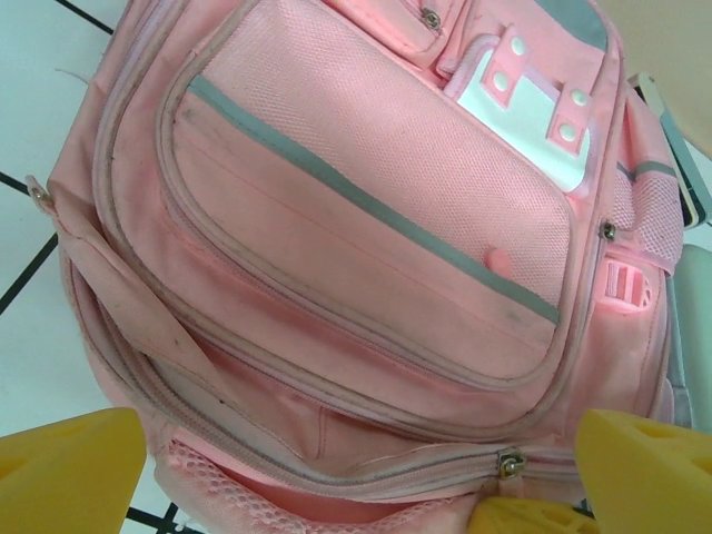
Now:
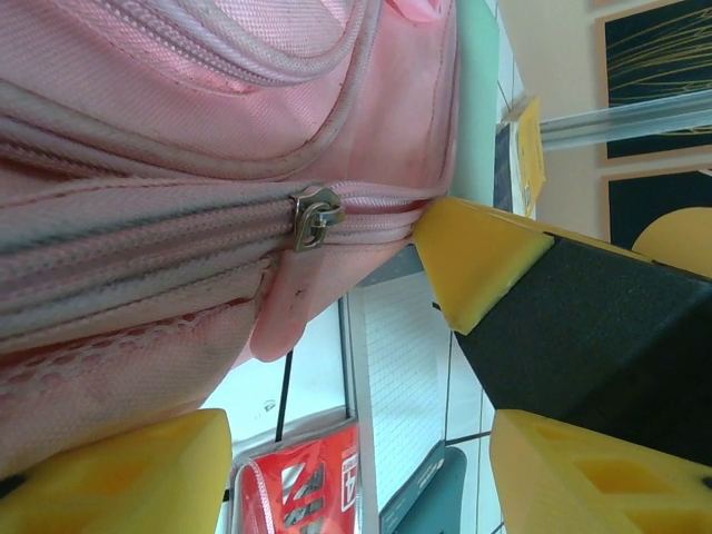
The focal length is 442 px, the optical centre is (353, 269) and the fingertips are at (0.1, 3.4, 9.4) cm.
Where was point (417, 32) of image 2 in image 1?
[626, 321]
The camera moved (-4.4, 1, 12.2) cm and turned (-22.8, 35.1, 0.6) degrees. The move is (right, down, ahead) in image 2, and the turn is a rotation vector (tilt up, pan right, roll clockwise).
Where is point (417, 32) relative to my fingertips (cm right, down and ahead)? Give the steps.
In image 1: (626, 321)
Lens distortion: small
Without the rotation = (626, 321) rotated by (22.8, -35.1, -0.6) degrees = (327, 140)
Disparity in y = 140 − 32 = 108 px
Pixels from centre = 140 − 269 = -129 px
Depth = (focal length × move down − pixels from centre × move ahead) ÷ disparity = (442 × 1 − (-129) × 12.2) ÷ 108 = (442 − (-1573.8)) ÷ 108 = 2015.8 ÷ 108 = 18.7 cm
Right of the camera = (x − centre x) × depth ÷ focal length = (417 − 353) × 18.7 ÷ 442 = 2.7 cm
Down from the camera = (y − centre y) × depth ÷ focal length = (32 − 269) × 18.7 ÷ 442 = -10.0 cm
Offset = (right, down, depth) − fingertips = (2.7, -10.0, 18.7) − (0.1, 3.4, 9.4) = (2.6, -13.4, 9.3) cm
Between the fingers? no
